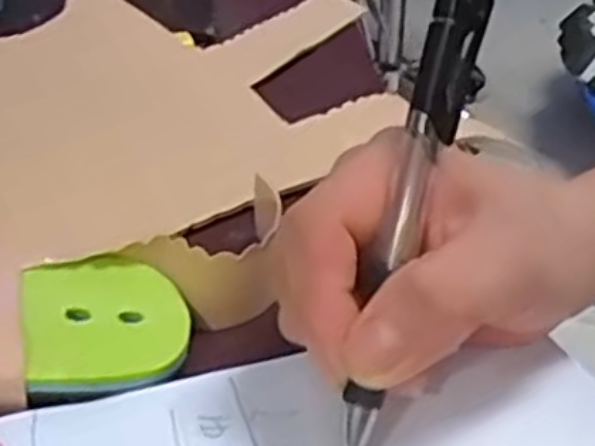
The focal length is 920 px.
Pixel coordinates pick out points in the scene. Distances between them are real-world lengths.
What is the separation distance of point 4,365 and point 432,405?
1.326 feet

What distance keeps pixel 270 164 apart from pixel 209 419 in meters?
0.352

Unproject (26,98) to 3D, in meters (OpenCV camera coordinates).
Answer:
(-0.139, -0.064, 0.472)

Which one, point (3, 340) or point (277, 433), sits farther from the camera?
point (3, 340)

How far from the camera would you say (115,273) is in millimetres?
301

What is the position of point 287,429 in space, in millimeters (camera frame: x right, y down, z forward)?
(-3, 59, 268)

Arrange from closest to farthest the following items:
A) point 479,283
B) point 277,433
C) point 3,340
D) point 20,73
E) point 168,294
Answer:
point 479,283 < point 277,433 < point 168,294 < point 20,73 < point 3,340

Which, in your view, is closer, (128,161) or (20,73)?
(20,73)

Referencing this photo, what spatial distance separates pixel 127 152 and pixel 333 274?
330mm

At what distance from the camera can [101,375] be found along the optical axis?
27.0 cm

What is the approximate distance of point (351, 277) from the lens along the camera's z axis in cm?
24.1

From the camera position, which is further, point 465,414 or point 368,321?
point 465,414

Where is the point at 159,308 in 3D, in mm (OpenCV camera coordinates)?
(-44, 27, 297)

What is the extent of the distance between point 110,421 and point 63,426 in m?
0.013

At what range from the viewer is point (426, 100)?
0.804 feet

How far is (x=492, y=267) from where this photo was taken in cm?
23.3

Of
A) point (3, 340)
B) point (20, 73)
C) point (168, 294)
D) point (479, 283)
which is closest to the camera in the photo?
point (479, 283)

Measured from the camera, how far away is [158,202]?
0.587m

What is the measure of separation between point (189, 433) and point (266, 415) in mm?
23

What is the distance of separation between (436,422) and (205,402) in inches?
2.68

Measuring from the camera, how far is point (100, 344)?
28.1 cm

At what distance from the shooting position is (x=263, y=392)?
0.912 feet

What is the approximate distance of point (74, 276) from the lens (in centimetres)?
29.4
